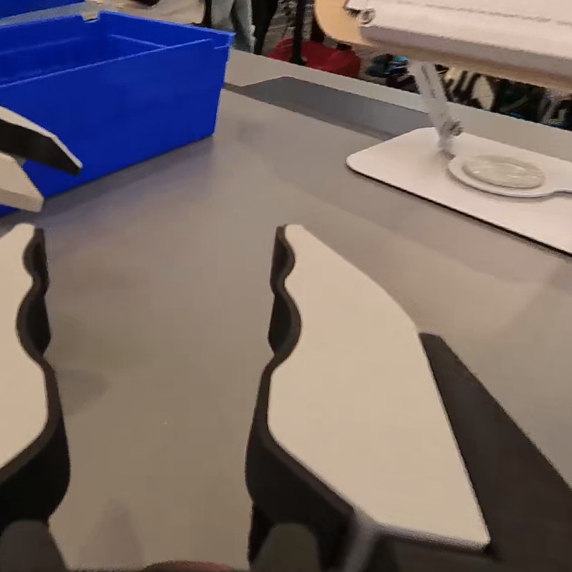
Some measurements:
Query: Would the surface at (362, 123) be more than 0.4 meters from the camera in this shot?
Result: Yep.
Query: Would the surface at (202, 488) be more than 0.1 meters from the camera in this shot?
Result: Yep.
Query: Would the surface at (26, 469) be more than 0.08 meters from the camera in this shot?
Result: Nope.
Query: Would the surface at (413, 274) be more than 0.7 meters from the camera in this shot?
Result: Nope.
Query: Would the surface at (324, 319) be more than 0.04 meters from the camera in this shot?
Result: Yep.
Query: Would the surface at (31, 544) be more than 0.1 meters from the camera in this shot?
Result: Nope.
